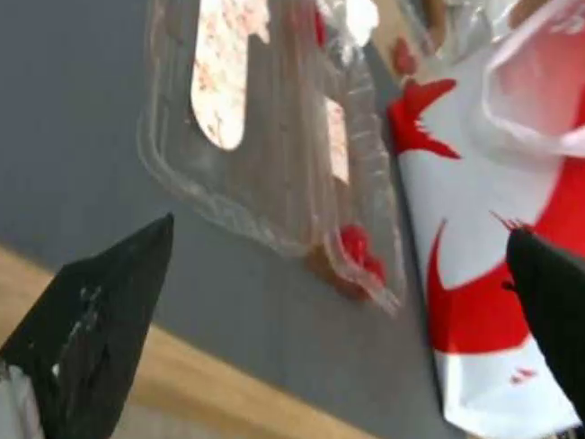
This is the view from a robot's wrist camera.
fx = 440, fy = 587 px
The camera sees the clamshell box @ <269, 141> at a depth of 27.5 centimeters.
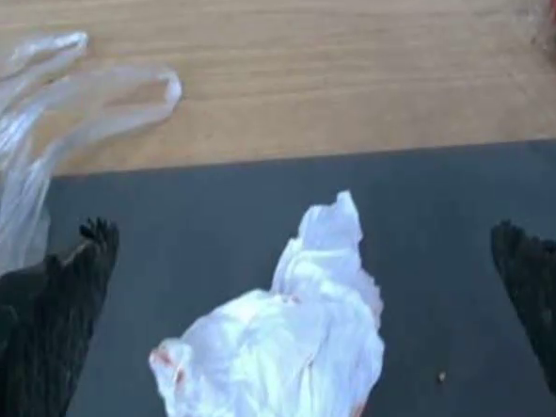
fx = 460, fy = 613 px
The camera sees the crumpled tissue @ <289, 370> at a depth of 13.6 centimeters.
